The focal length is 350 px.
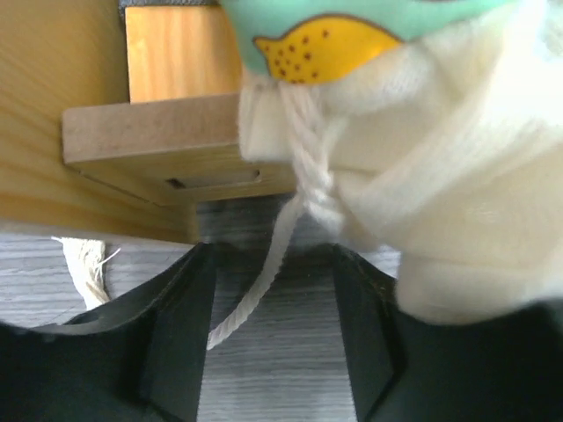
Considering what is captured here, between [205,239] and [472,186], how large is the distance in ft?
0.41

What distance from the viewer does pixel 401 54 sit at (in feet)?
0.15

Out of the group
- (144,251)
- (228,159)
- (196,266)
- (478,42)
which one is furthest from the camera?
(144,251)

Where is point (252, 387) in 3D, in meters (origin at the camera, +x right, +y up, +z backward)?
(-0.013, -0.074, -0.146)

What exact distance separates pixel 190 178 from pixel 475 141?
0.06 m

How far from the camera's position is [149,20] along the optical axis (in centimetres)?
8.5

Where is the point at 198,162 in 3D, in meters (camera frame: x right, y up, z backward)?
(-0.017, 0.010, -0.071)

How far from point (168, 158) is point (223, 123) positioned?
0.01m

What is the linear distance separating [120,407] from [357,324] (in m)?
0.06

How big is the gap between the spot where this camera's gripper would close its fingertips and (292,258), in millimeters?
9

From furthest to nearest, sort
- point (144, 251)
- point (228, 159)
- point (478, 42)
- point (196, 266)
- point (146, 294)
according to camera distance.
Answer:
1. point (144, 251)
2. point (196, 266)
3. point (146, 294)
4. point (228, 159)
5. point (478, 42)

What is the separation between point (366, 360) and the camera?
91 mm

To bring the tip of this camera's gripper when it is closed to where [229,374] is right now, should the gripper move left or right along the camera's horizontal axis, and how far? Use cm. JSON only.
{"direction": "left", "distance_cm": 1.9}

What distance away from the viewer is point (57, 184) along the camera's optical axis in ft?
0.20

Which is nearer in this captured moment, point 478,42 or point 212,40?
point 478,42

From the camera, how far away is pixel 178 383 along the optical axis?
86 millimetres

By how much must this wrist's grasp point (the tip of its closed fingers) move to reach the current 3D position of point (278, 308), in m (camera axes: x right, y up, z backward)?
(0.002, -0.023, -0.001)

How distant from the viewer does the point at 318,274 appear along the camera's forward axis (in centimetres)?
15.3

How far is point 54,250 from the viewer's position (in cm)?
15.2

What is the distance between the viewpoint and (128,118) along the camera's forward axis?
0.06m

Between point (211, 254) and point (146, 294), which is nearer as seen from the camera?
point (146, 294)

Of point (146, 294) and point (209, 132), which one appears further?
point (146, 294)

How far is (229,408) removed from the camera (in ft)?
0.47

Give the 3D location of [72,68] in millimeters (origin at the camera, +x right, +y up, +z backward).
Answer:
(-43, 29, -70)

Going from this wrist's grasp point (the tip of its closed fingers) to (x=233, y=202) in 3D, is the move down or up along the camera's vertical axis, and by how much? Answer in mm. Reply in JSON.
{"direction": "up", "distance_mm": 23}

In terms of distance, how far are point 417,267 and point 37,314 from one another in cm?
16.2

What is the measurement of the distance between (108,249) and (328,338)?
0.10 metres
